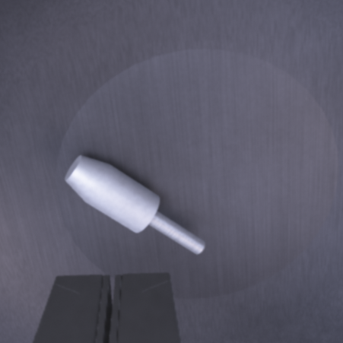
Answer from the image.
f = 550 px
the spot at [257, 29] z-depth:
12.2 cm
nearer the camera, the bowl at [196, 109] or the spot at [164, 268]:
The bowl at [196, 109]
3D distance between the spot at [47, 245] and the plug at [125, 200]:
3.0 cm
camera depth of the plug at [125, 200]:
13.0 cm
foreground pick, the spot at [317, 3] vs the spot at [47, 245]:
The spot at [317, 3]
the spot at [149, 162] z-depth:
13.7 cm
